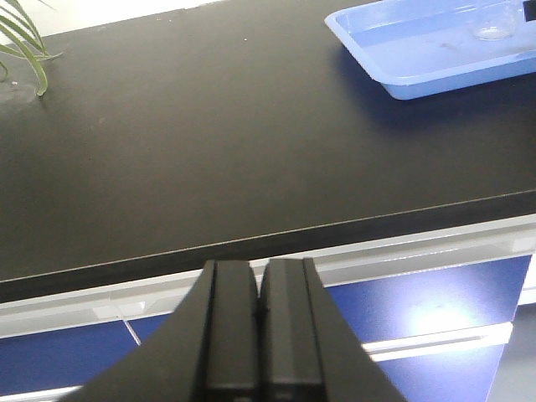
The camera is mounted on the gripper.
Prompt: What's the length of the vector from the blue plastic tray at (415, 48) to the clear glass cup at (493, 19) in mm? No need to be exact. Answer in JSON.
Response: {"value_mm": 121}

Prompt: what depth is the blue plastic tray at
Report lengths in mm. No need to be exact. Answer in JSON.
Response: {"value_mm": 499}

